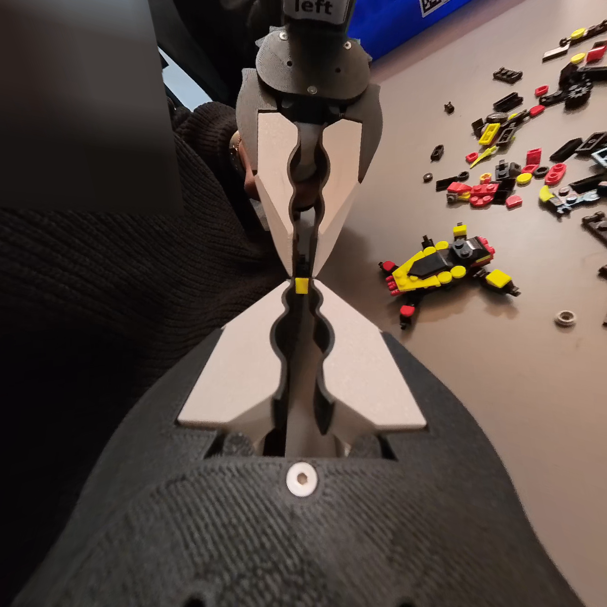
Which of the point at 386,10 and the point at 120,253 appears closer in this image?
the point at 120,253

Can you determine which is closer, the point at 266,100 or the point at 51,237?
the point at 51,237

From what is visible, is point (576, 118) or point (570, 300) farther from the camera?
point (576, 118)

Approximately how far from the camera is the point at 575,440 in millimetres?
113

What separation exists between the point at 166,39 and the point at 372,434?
1.159 m

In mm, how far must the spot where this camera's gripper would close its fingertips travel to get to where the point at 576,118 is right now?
233

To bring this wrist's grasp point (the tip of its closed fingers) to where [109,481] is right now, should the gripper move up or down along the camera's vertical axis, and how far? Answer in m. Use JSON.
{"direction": "down", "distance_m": 0.051}

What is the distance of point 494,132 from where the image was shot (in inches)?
8.27

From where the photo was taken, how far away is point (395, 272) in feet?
0.597

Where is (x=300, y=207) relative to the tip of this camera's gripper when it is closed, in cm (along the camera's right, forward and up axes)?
(-0.3, 9.4, 7.8)

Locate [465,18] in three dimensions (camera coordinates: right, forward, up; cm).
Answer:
(21.0, 33.1, 37.0)

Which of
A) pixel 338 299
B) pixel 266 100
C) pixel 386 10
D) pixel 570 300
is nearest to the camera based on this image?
pixel 338 299

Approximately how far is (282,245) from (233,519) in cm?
13.0

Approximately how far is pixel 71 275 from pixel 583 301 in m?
0.265

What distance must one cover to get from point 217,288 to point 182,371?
5.92 inches

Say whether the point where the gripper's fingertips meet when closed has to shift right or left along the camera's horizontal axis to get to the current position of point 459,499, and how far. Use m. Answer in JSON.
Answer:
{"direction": "right", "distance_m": 0.029}

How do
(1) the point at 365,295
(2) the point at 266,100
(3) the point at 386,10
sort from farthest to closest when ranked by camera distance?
(3) the point at 386,10 > (1) the point at 365,295 > (2) the point at 266,100

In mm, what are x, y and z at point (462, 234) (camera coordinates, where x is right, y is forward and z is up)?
(112, 180, 49)

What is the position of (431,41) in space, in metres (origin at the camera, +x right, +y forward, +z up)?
(0.177, 0.353, 0.364)

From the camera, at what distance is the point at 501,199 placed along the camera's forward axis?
0.186 metres

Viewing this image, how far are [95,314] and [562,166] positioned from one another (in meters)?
0.298

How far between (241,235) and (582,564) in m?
0.297

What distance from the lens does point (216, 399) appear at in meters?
0.069

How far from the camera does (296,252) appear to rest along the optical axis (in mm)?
153

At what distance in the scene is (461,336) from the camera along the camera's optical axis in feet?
0.521

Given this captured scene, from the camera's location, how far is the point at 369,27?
38.5 centimetres

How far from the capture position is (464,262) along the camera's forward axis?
0.161m
